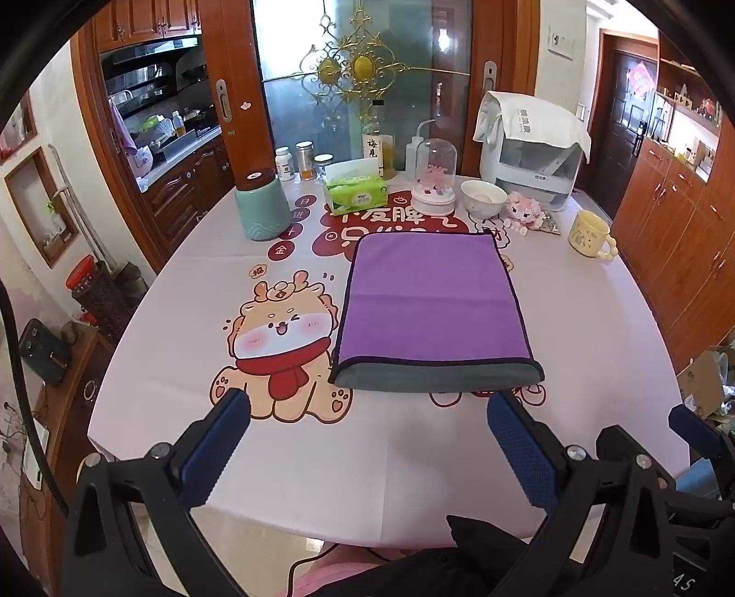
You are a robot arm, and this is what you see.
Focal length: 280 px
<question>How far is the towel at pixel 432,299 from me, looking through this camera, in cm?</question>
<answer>About 44.3cm.</answer>
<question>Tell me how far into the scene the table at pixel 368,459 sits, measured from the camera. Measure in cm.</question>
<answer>About 29.8cm.</answer>
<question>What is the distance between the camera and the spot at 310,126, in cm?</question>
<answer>About 71.8cm.</answer>
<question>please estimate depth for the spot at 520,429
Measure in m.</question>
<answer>About 0.081m.</answer>
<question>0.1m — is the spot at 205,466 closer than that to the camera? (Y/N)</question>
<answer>Y.</answer>
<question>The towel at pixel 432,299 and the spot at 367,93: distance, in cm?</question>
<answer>About 61.9cm.</answer>
